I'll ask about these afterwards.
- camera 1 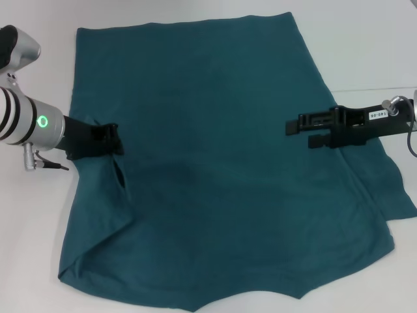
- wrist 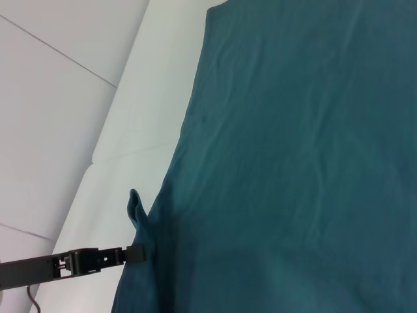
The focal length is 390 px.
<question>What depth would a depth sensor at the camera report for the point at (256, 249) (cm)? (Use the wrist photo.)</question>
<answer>The camera is 40.6 cm from the point at (256, 249).</answer>
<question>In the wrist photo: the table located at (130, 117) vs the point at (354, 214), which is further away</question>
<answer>The table located at (130, 117) is deeper.</answer>
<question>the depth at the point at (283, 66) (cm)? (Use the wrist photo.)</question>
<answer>Close to 50.3 cm.</answer>
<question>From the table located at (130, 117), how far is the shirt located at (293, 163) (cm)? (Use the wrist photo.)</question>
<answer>The distance is about 47.0 cm.</answer>
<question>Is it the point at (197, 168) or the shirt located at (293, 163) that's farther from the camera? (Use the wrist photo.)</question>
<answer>Farther: the point at (197, 168)</answer>
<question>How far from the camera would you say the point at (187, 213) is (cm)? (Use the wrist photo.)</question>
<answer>51.6 cm.</answer>
